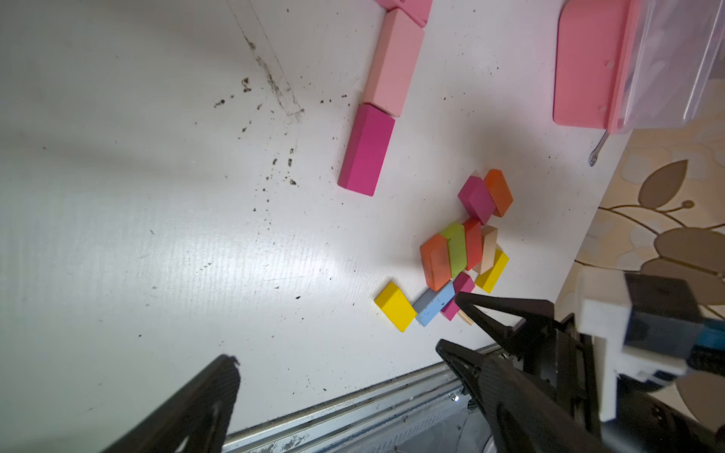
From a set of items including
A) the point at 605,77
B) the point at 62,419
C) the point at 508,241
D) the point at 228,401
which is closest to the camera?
the point at 228,401

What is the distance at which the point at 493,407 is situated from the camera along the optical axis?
8.8 cm

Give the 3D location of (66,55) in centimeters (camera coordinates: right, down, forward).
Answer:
(-13.2, -7.1, 11.3)

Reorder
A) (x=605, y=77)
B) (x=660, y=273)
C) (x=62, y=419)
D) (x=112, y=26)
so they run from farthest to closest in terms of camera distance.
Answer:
1. (x=660, y=273)
2. (x=605, y=77)
3. (x=62, y=419)
4. (x=112, y=26)

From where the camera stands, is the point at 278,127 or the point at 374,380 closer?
the point at 278,127

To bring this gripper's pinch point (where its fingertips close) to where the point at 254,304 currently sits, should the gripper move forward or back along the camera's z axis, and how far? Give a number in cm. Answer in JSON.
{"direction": "forward", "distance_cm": 10.3}

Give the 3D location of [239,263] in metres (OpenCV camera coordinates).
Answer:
(-0.088, 0.026, 0.182)

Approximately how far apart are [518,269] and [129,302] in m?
0.523

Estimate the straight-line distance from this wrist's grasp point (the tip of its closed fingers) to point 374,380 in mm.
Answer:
258

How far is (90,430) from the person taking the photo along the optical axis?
0.536ft

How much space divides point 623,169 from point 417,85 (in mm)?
717

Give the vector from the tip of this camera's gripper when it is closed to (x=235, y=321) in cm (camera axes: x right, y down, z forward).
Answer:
(-9.7, 1.8, 9.8)

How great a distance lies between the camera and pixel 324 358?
25.8 cm

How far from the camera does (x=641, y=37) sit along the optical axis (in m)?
0.251

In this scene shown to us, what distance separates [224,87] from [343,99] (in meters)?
0.078

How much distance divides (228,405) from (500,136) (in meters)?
0.345

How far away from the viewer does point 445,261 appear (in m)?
0.297

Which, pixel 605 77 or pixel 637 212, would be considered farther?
pixel 637 212

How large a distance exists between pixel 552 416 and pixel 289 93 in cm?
19.0

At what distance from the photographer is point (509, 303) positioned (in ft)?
0.812

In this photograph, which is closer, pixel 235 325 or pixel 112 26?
pixel 112 26

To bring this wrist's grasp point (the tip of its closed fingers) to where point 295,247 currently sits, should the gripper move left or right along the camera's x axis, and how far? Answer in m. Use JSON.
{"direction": "left", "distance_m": 0.053}

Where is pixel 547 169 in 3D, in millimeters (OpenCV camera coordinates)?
(294, -83, 398)

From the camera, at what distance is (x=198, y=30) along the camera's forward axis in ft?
0.438

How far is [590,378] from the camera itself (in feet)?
0.596

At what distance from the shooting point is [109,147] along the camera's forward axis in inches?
5.07

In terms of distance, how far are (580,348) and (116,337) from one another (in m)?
0.332
